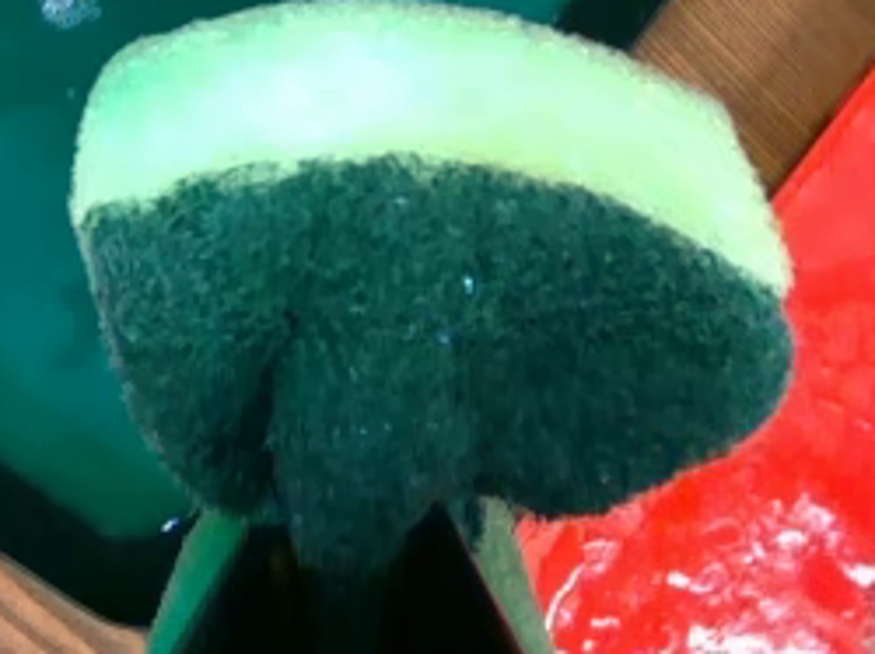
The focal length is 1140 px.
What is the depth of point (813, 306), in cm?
33.4
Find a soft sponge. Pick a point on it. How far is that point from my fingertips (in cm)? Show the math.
Where the fingertips would meet: at (348, 562), depth ≈ 9.5 cm
Soft sponge: at (435, 257), depth ≈ 7.3 cm
Forward = object depth - fingertip depth = 7.3 - 9.5 = -2.2 cm
Right of the fingertips ≈ 0.6 cm
Down from the fingertips ≈ -2.8 cm
Total distance = sqrt(forward^2 + right^2 + down^2) = sqrt((-2.2)^2 + 0.6^2 + (-2.8)^2) = 3.6 cm
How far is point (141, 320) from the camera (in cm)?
7.4
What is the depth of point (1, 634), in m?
0.26
